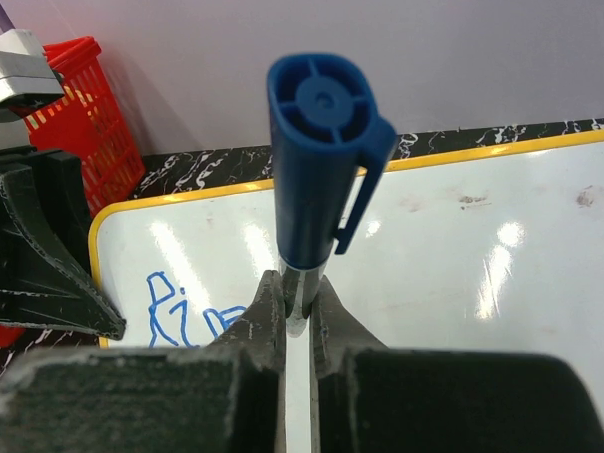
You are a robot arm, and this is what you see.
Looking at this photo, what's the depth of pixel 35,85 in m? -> Depth: 0.215 metres.
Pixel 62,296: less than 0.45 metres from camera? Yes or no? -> yes
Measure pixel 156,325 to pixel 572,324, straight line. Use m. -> approx 0.246 metres
